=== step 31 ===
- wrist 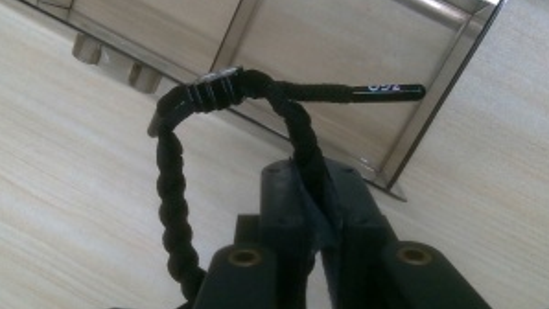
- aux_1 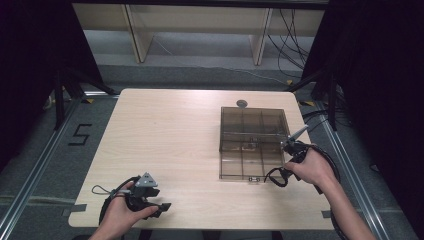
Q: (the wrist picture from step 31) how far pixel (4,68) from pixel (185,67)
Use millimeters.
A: about 84 mm
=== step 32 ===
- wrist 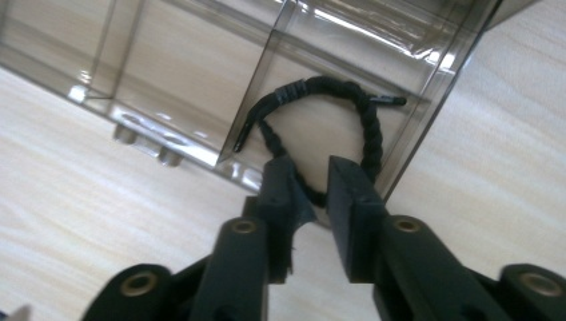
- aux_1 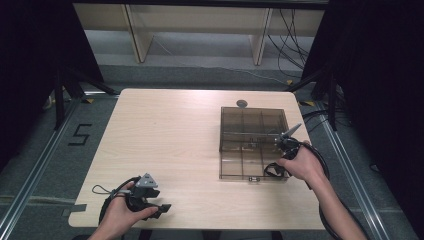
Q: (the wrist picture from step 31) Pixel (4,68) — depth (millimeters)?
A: about 174 mm
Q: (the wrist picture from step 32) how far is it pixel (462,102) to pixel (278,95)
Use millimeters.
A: about 88 mm
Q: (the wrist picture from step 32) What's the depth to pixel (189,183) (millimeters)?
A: about 157 mm
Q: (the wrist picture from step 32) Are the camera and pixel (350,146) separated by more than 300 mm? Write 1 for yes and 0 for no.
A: 0
